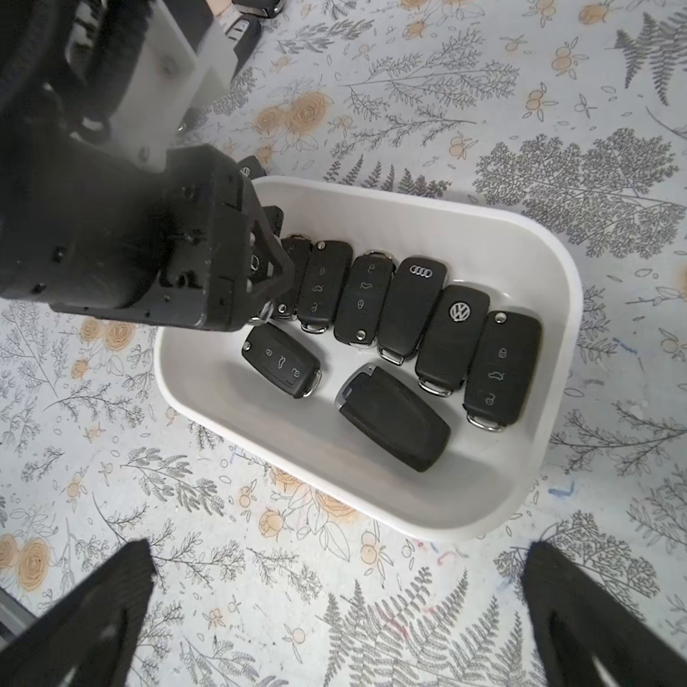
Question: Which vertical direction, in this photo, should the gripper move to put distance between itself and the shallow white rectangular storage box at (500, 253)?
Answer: down

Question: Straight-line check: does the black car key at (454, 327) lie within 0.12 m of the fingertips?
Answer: no

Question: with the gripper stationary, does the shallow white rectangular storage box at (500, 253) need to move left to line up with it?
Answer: yes

